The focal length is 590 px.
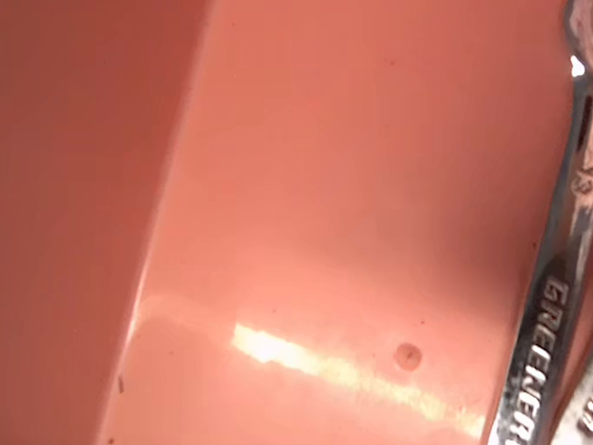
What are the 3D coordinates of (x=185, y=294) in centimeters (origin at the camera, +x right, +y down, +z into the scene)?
(-2.5, 1.6, 15.7)

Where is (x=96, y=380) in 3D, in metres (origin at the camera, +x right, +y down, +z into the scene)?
(-0.046, 0.036, 0.164)

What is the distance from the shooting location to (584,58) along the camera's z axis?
113 millimetres

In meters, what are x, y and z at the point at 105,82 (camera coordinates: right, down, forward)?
(-0.033, -0.025, 0.123)

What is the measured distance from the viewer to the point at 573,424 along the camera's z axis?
12.6 cm

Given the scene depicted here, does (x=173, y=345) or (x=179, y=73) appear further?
(x=173, y=345)

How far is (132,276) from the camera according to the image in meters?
0.157

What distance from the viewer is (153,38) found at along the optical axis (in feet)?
0.421

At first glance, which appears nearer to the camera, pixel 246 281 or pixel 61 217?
pixel 61 217

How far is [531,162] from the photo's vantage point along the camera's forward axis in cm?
12.1

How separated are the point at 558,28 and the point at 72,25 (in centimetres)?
9.0

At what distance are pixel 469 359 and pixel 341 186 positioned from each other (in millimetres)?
48

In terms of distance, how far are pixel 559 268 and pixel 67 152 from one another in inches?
3.90

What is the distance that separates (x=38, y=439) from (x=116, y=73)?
3.13 inches

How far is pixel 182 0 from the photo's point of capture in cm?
13.1

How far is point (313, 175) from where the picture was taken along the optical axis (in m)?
0.139

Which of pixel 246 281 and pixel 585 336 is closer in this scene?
pixel 585 336

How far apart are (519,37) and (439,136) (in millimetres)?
26

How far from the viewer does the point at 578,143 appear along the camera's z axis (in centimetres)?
11.5

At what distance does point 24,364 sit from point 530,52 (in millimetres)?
120

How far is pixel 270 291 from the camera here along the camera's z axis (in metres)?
0.149
